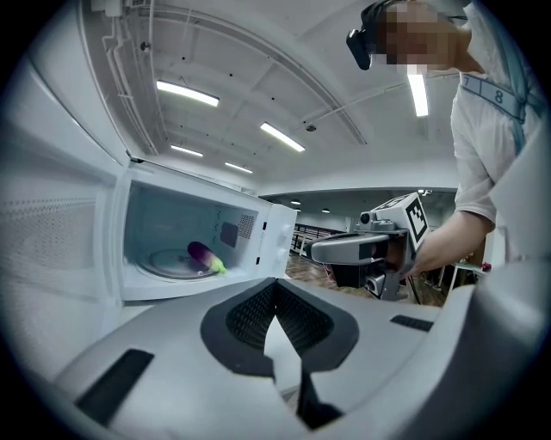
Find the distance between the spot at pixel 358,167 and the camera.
2.95 meters
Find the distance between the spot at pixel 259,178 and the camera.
6.54 meters
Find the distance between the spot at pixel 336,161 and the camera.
3.52 meters
